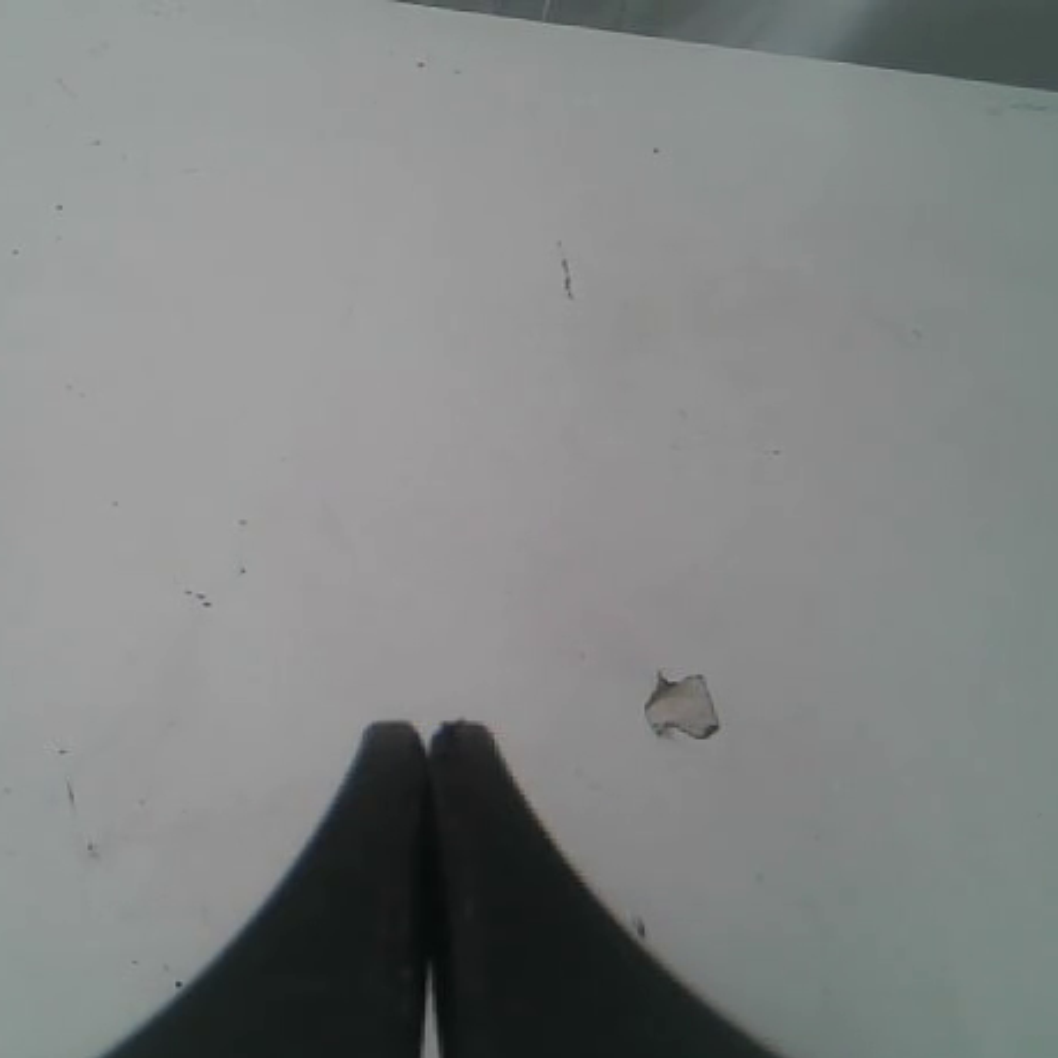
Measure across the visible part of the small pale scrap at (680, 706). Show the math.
Actual size ≈ 1.9 cm
Edges: (645, 704), (714, 708)
Size in pixels = √((714 − 645)² + (708 − 704)²) = 69 px
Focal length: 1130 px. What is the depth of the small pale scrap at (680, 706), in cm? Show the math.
Depth = focal length × actual size ÷ size in pixels = 1130 × 1.9 ÷ 69 = 31.1 cm
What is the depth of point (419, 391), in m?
0.39
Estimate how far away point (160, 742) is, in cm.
27.8
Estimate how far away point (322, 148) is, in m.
0.48
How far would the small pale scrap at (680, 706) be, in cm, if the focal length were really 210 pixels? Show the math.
Depth = focal length × actual size ÷ size in pixels = 210 × 1.9 ÷ 69 = 5.8 cm
